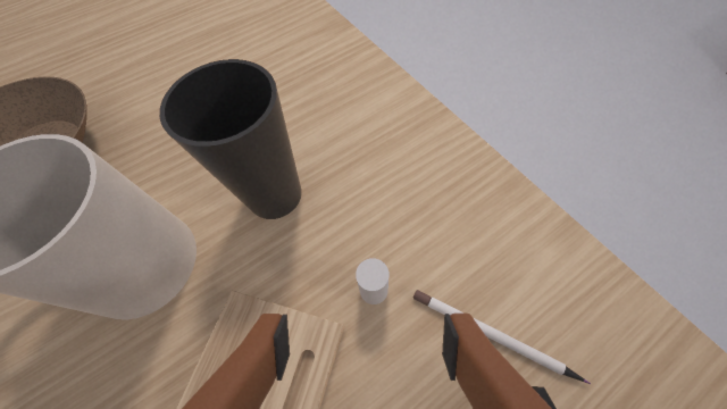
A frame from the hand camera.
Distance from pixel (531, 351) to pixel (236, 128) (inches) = 10.2 inches
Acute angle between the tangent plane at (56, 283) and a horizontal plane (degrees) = 90 degrees
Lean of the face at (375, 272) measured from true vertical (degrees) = 90 degrees
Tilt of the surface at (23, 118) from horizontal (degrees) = 46 degrees
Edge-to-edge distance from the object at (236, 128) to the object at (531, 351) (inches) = 4.8 inches
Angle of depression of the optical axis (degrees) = 62 degrees
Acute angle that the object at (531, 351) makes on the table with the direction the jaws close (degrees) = 28 degrees
